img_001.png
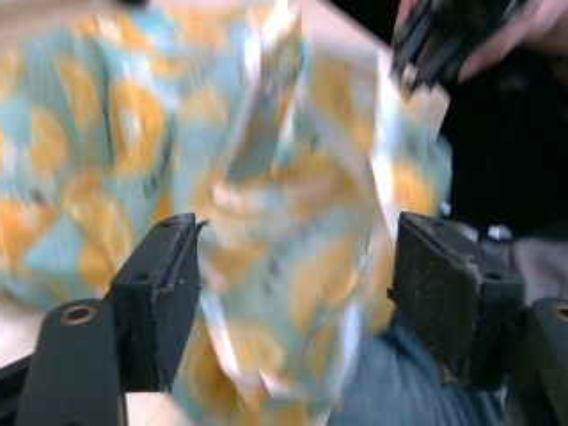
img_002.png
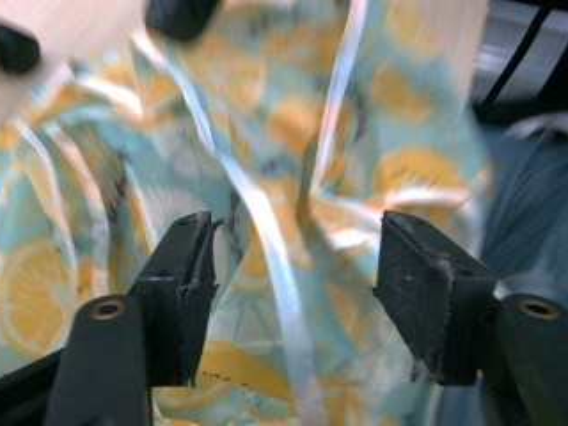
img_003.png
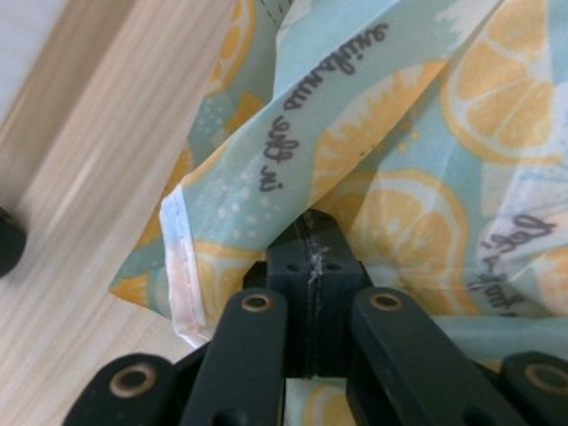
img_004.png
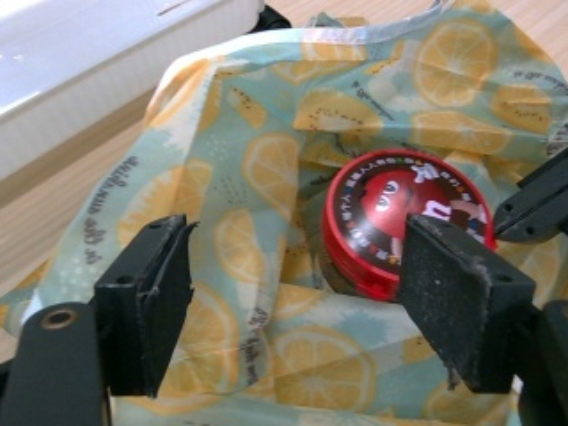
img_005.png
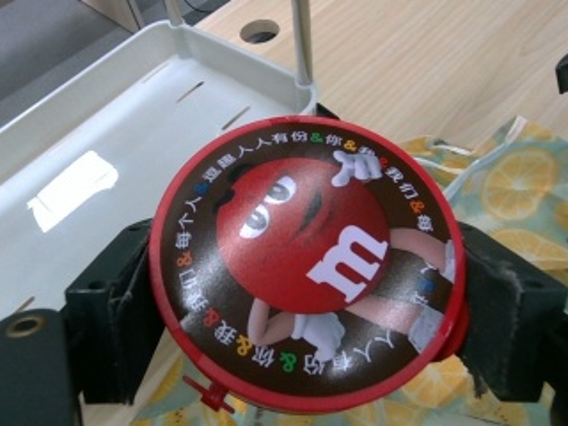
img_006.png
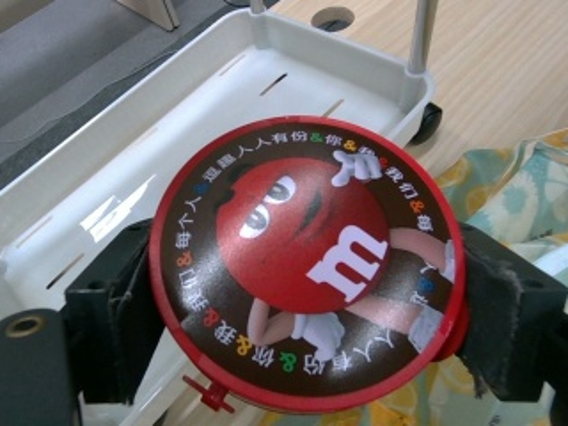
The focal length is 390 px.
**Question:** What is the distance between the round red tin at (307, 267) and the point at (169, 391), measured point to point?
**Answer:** 0.164 m

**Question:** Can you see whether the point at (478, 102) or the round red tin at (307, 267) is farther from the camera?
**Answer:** the point at (478, 102)

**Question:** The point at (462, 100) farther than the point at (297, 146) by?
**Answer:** 0.262 m

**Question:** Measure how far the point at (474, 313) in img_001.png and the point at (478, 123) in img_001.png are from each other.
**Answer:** 0.603 m

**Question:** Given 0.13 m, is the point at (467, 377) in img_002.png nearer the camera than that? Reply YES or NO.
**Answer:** YES

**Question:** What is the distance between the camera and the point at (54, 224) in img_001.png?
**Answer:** 0.190 m

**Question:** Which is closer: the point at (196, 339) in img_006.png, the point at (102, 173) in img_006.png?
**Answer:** the point at (196, 339) in img_006.png

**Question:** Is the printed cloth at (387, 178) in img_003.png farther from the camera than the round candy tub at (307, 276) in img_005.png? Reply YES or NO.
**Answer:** YES

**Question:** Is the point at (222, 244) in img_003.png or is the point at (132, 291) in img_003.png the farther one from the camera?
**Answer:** the point at (132, 291) in img_003.png

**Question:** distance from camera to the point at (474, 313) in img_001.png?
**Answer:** 0.072 m

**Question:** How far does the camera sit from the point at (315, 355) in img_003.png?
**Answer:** 0.083 m

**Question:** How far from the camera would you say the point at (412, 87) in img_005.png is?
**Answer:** 0.390 m

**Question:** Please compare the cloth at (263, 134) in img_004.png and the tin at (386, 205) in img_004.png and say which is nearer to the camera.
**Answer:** the tin

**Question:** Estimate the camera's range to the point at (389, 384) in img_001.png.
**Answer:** 0.313 m

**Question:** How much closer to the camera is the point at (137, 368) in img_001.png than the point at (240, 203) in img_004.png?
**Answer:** 0.094 m

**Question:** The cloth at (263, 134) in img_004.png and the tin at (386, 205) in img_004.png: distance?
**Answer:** 0.070 m

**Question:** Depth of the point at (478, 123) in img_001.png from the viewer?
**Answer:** 0.595 m

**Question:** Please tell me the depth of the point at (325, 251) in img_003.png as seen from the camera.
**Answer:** 0.087 m

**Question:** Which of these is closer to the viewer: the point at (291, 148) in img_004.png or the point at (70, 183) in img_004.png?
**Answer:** the point at (291, 148) in img_004.png

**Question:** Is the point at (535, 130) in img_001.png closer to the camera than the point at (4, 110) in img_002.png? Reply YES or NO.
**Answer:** NO

